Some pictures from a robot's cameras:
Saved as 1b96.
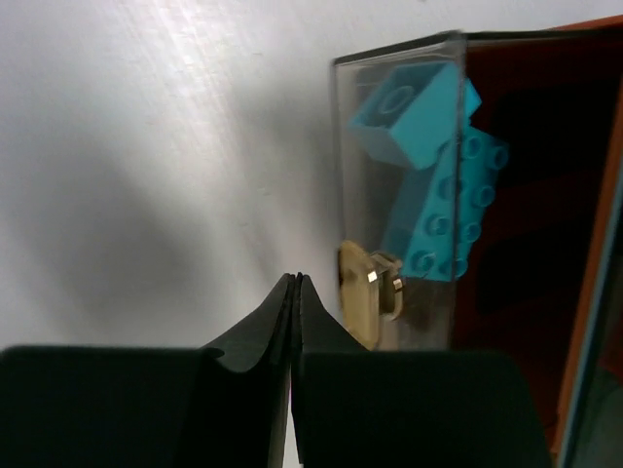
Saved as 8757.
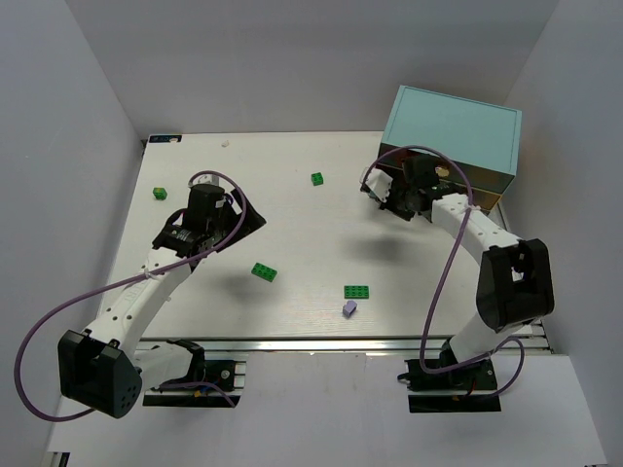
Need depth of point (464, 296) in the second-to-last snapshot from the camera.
0.200 m
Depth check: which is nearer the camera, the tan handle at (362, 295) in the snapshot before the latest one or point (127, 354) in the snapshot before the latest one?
point (127, 354) in the snapshot before the latest one
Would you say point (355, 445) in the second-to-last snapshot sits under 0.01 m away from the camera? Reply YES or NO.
NO
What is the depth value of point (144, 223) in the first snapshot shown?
0.212 m
